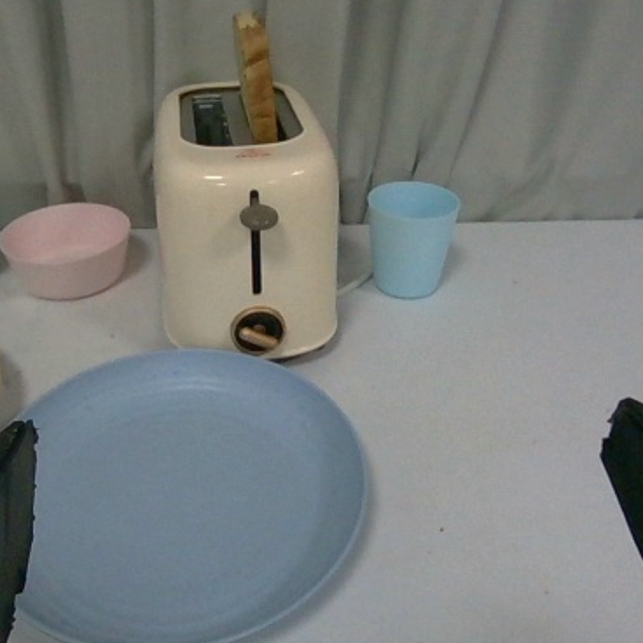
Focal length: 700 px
Input: Which way should you move, and how far in each direction, so you point directly at the blue plate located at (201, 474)? Tell me briefly.
Output: 1.2 inches left and 10.1 inches down, roughly.
Input: Tell me the gap between the fingertips and the toaster. Tell me briefly.
Output: My estimate: 14.0 inches.
Input: If the end effector travels 20 inches straight along where it's pointed, does it stop short of the blue plate? (Y/N)
Output: N
